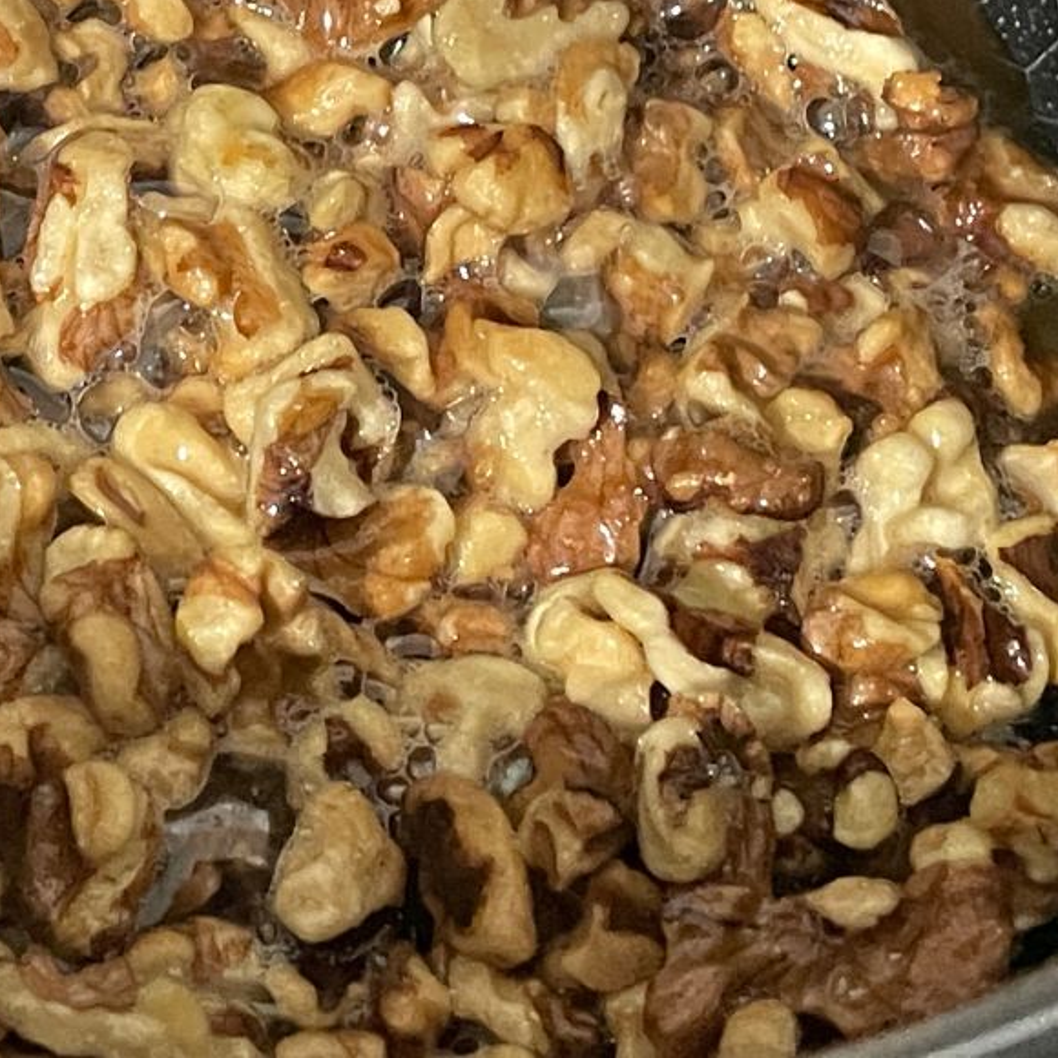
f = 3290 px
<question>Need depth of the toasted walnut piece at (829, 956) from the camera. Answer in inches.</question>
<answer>~10.2 in</answer>
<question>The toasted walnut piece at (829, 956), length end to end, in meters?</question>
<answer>~0.028 m</answer>
